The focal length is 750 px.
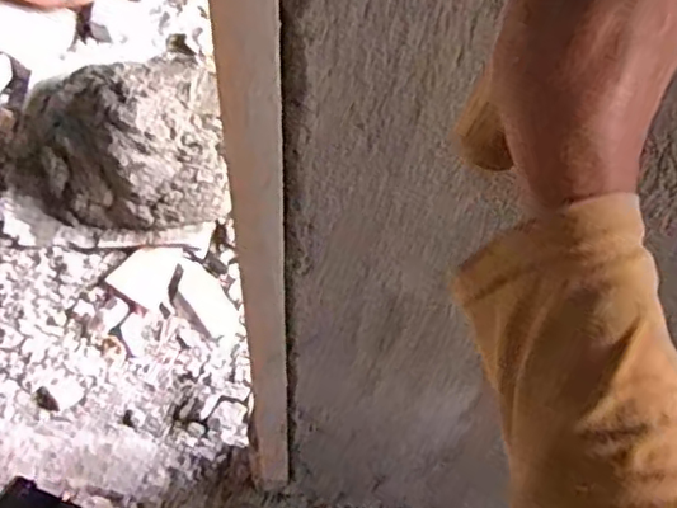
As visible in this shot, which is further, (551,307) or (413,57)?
(413,57)

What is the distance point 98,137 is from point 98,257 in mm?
265

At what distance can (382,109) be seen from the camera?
506mm

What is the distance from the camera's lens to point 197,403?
1.486 m

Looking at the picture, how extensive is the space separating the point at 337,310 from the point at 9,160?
4.321ft

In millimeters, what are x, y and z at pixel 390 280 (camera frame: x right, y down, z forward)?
(48, 24, 684)

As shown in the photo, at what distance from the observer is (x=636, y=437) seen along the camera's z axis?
270mm

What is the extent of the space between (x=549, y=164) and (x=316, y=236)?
1.251 ft

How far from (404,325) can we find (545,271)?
18.70 inches

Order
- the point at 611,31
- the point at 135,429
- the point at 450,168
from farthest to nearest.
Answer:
the point at 135,429 > the point at 450,168 > the point at 611,31

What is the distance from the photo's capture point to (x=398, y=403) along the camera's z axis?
88.8 cm

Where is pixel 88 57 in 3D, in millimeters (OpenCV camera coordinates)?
(-677, -532, 2045)

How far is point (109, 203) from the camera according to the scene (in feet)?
5.503

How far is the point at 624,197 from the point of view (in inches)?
10.96

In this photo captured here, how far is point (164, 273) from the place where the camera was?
1.662 m

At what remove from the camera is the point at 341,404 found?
0.917 metres

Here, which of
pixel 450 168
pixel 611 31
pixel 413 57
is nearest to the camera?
pixel 611 31

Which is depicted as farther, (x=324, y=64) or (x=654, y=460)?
(x=324, y=64)

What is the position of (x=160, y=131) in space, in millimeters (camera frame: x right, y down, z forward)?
(-392, -271, 1664)

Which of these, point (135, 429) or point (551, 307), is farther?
point (135, 429)

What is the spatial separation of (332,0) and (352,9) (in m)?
0.013

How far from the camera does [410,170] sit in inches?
21.85

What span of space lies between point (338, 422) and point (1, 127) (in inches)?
51.18
